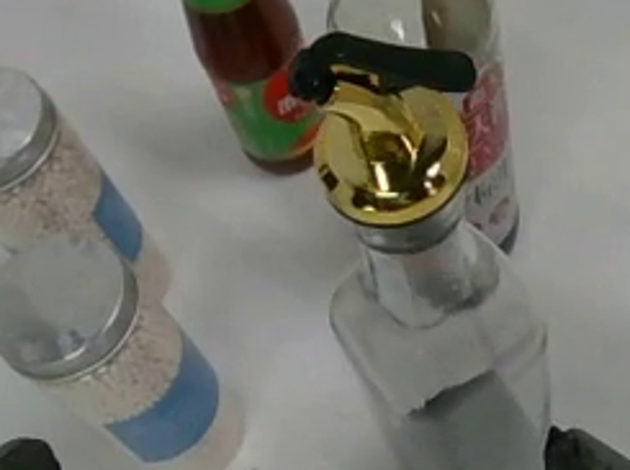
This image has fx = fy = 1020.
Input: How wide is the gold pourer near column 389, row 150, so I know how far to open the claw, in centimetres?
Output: 3.2 centimetres.
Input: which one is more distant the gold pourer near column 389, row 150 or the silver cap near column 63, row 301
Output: The silver cap.
